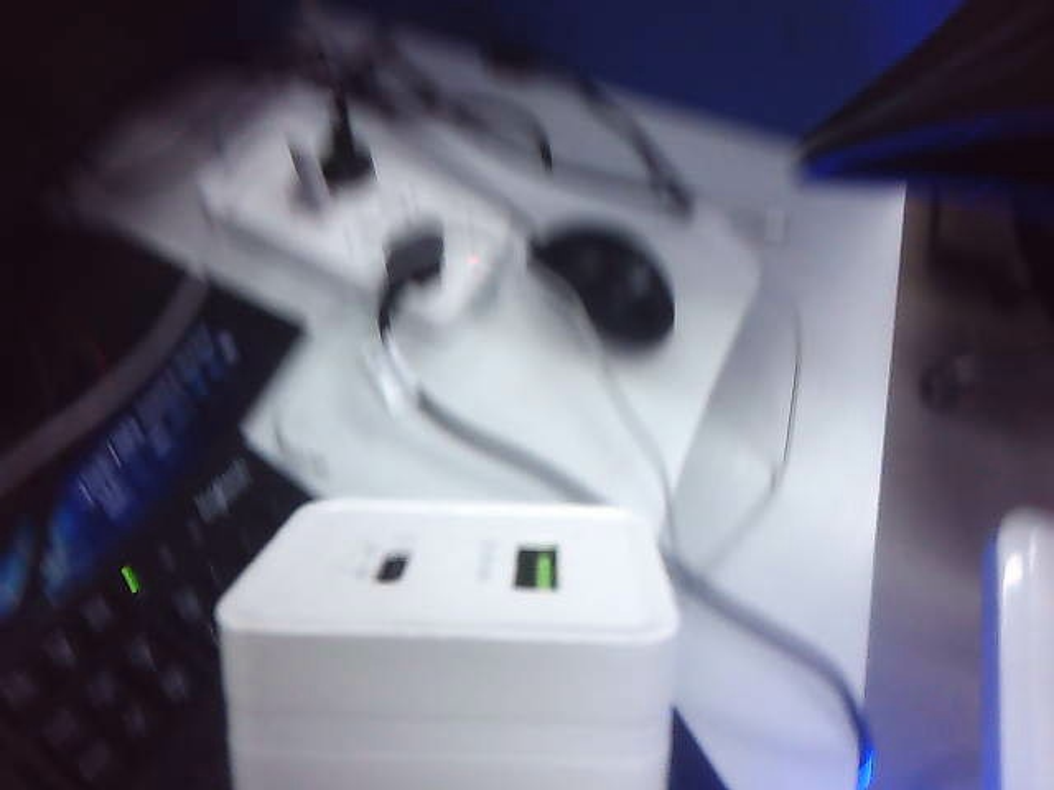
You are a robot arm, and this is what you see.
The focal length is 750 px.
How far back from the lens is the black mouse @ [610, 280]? 46.4 centimetres.
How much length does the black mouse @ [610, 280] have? 9.9 centimetres.
